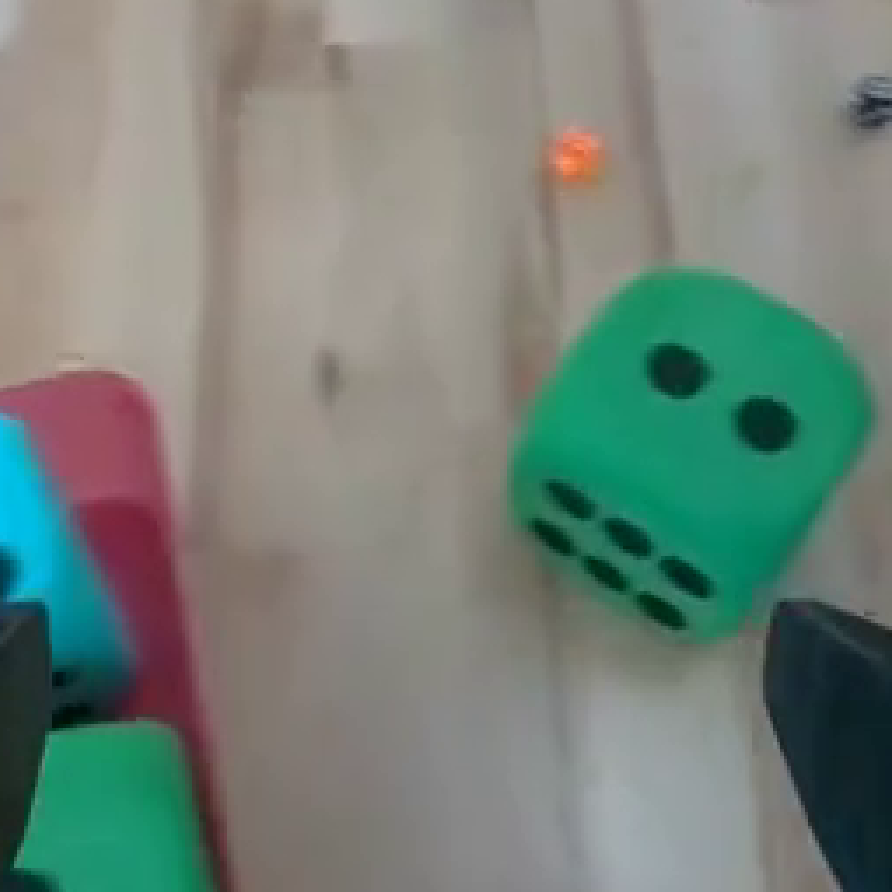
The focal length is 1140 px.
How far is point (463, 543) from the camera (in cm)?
37.3
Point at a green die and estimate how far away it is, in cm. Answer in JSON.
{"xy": [697, 428], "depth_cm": 30.0}
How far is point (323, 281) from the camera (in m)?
0.419
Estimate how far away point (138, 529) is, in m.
0.376
